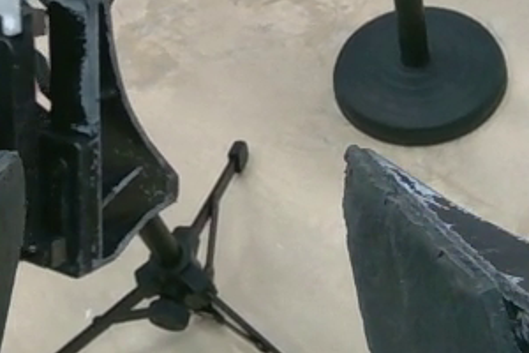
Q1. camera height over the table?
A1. 16.1 inches

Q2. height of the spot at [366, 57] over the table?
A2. 0.6 inches

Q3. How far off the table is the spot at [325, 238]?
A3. 0.0 inches

